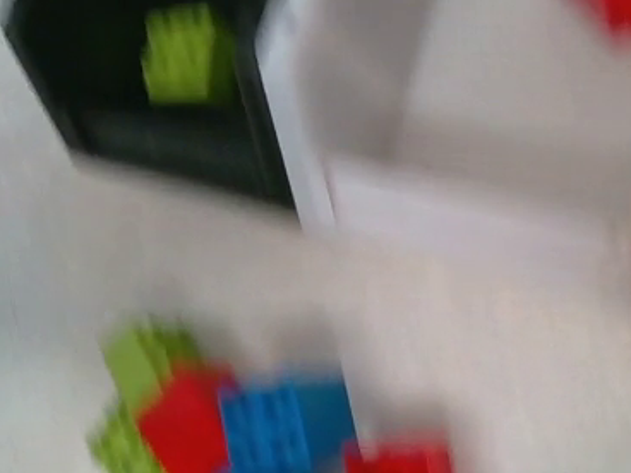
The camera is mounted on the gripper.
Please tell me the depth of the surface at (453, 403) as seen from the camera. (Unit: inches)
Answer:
roughly 9.3 inches
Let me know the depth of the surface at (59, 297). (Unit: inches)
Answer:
roughly 13.3 inches
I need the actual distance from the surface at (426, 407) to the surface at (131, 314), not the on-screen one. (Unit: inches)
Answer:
roughly 5.8 inches
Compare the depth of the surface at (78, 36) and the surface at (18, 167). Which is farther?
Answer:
the surface at (18, 167)
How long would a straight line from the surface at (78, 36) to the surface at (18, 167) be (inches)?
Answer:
roughly 4.6 inches
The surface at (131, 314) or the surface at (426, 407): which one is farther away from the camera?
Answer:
the surface at (131, 314)
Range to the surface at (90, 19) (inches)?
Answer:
roughly 11.0 inches
